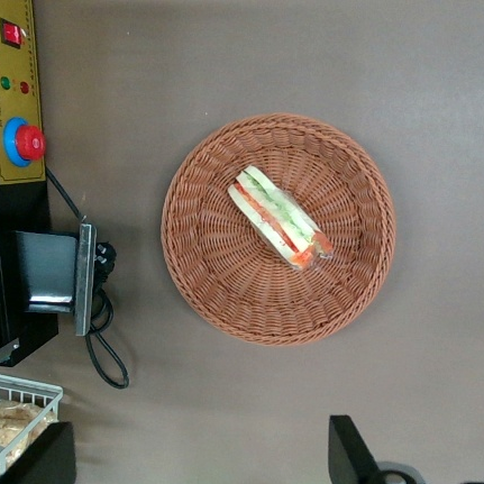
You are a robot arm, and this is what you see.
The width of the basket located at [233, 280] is 0.290 metres.
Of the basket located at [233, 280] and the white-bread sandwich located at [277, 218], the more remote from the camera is the basket.
